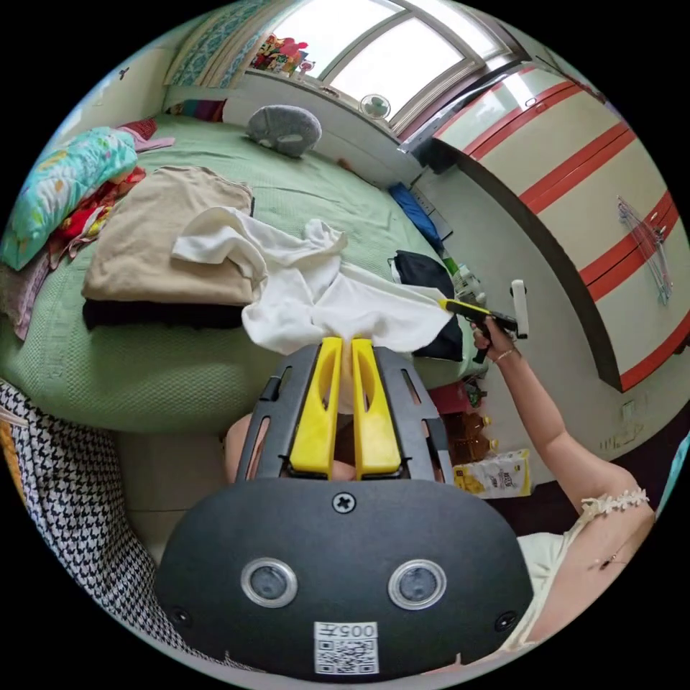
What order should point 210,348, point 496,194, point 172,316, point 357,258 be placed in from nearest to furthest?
1. point 172,316
2. point 210,348
3. point 357,258
4. point 496,194

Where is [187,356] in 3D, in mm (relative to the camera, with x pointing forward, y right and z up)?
(319, -309, -14)

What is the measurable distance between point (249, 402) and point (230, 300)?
204mm

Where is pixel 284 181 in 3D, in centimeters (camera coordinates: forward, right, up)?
(74.4, -30.5, 81.0)

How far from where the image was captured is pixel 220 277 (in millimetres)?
317

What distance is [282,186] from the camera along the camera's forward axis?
2.334ft

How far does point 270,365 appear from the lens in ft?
1.362

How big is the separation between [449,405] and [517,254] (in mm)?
1339

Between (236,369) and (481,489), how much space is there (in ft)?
6.397

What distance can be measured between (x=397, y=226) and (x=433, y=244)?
562mm

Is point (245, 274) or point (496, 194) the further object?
point (496, 194)

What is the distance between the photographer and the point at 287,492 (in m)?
0.048

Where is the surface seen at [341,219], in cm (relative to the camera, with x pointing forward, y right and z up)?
(82.8, -2.7, 60.6)

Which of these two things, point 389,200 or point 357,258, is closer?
point 357,258

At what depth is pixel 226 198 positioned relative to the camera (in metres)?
0.379

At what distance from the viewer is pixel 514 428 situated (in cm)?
121.3

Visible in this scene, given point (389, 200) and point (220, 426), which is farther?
point (389, 200)

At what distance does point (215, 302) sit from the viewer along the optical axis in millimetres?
313

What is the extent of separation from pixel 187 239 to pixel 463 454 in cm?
205.5

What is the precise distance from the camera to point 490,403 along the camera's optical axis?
1.396m

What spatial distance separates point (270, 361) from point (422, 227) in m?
1.825

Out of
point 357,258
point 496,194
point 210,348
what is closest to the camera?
point 210,348

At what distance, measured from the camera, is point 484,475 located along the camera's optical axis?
1.233 meters
